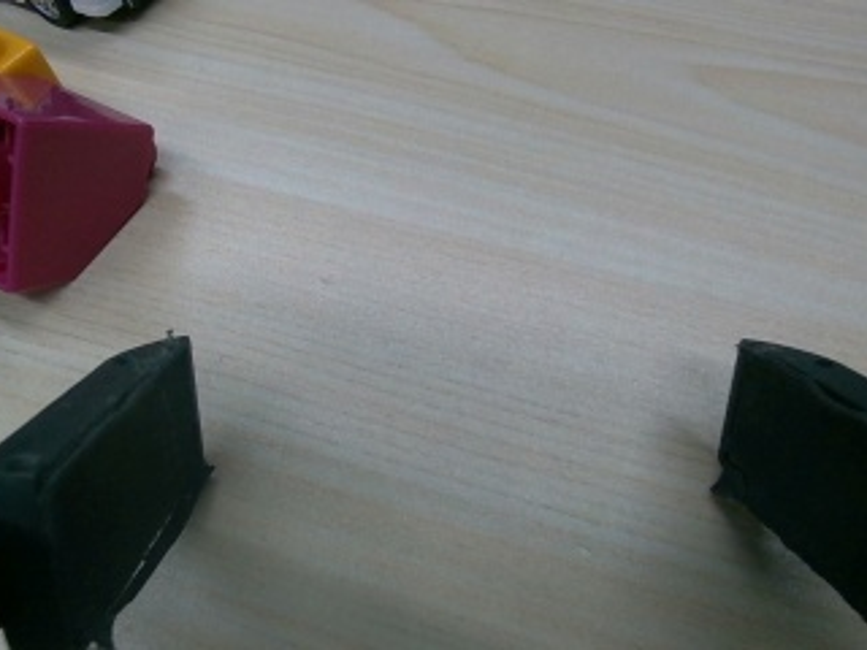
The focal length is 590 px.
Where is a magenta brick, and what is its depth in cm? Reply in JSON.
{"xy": [6, 185], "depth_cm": 10.5}
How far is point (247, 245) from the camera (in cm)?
12.1
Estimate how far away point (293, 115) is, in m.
0.14
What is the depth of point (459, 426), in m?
0.10
